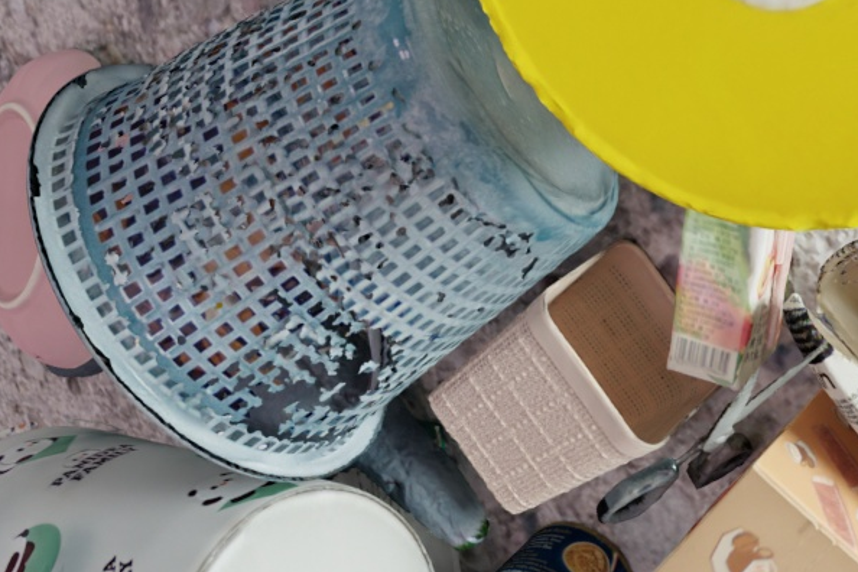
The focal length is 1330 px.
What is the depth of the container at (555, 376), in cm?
66.7
